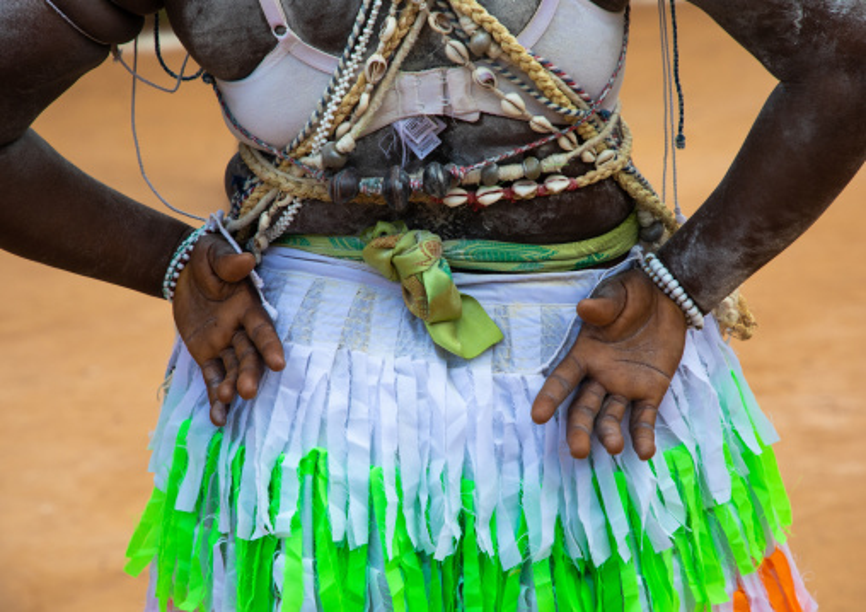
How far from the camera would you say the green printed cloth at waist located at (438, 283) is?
1.4 metres, roughly.

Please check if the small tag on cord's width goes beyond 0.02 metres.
Yes

